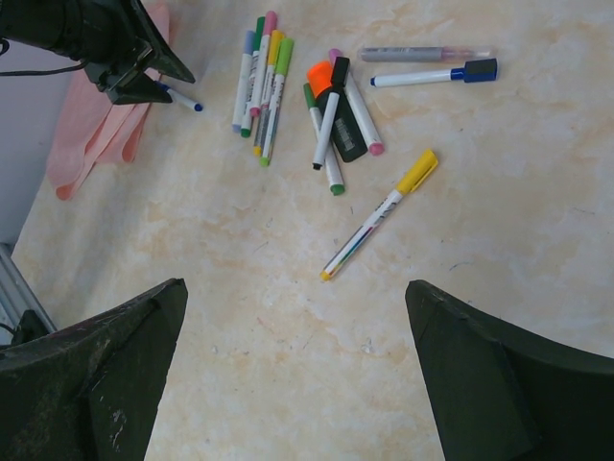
[request] how far left-right is the blue cap at (247, 47) relative to the hand
Reply in plain English.
[reply] That's 63 mm to the left.
[request] How far must the arm move sideways so the gripper is aligned with the yellow cap at (425, 165)? Reply in plain English.
[reply] Looks like 99 mm to the right.
[request] gripper has to go right for the orange cap at (318, 76)?
[reply] yep
[request] What's the range from the camera to the orange cap at (318, 76)? Reply in plain English.
[reply] I'd say 363 mm.
[request] After a 100 mm push forward along its pointing axis, is the end effector still shy of the yellow cap at (425, 165)?
[reply] yep
